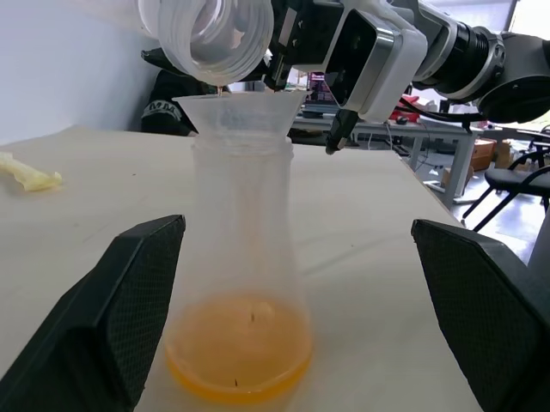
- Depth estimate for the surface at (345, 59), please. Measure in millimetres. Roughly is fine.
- 177 mm
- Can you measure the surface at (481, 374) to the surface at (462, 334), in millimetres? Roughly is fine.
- 9 mm
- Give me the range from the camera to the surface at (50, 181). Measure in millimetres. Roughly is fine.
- 464 mm
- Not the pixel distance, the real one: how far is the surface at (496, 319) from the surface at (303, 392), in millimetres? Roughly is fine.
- 151 mm
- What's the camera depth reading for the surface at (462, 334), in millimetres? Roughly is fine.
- 75 mm
